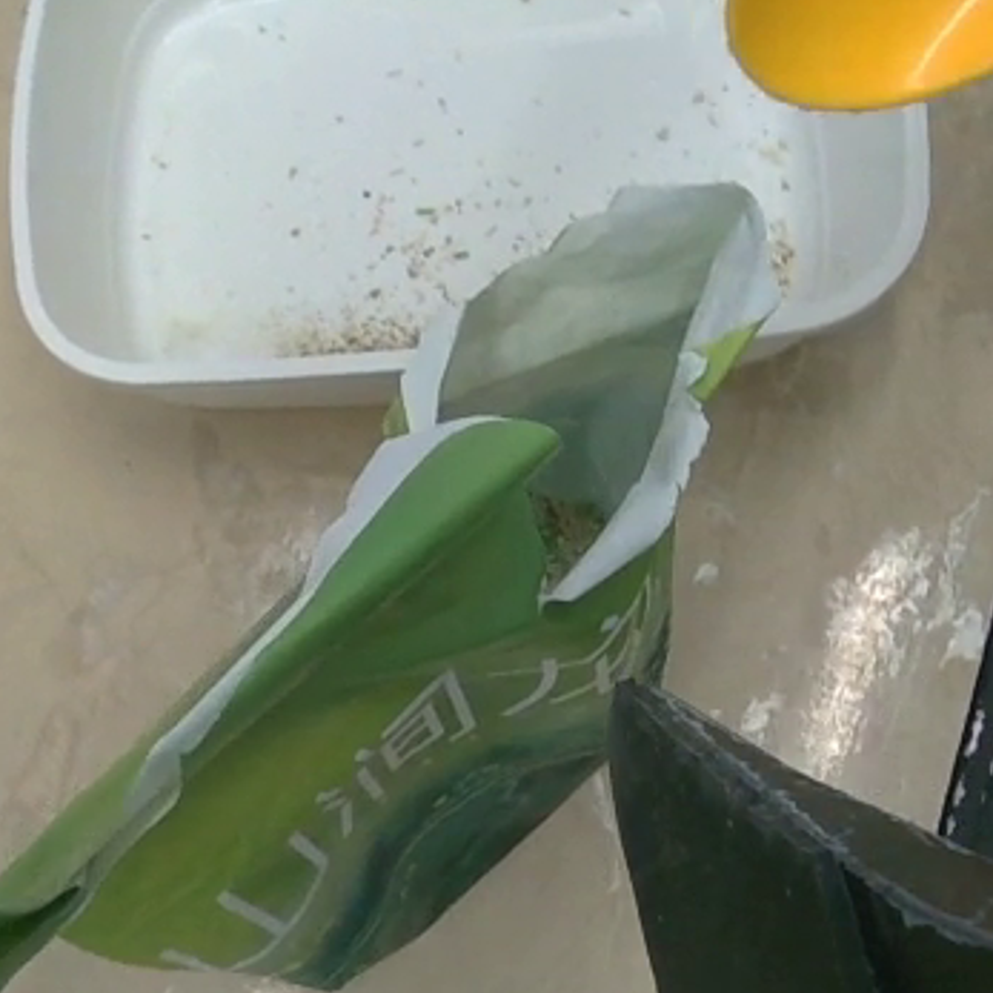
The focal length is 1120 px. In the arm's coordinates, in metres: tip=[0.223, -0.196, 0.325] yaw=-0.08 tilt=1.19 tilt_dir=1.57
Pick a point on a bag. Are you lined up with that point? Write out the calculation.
Bag: pixel (413, 688)
Spot straight below the gripper: (412, 807)
Gap right in the image: about 0.008 m
Gap up in the image: about 0.018 m
Image right, in the arm's axes = (cos(yaw), sin(yaw)) = (cos(-0.08), sin(-0.08)) = (0.997, -0.080)
Image up, in the arm's axes = (-sin(yaw), cos(yaw)) = (0.080, 0.997)
Move = gap right * image right + gap up * image up = 0.008 * (0.997, -0.080) + 0.018 * (0.080, 0.997) = (0.009, 0.017) m
Target = tip + move = (0.223, -0.196) + (0.009, 0.017) = (0.232, -0.179) m
Length of the move = sqrt(0.009^2 + 0.017^2) = 0.019 m
Lined up (within 0.02 m)? 0.019 < 0.02, so yes
